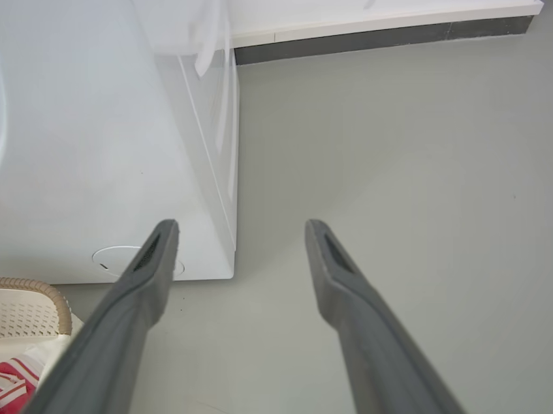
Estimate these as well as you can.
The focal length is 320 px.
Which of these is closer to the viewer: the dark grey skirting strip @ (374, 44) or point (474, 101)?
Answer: point (474, 101)
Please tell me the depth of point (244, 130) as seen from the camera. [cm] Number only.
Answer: 67.6
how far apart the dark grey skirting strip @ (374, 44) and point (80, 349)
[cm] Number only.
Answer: 88.7
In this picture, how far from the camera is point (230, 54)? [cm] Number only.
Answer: 67.5
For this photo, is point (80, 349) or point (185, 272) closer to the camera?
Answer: point (80, 349)
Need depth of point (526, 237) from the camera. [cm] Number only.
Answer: 49.3
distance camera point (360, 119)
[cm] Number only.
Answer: 66.4
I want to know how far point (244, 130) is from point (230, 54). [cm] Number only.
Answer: 16.6
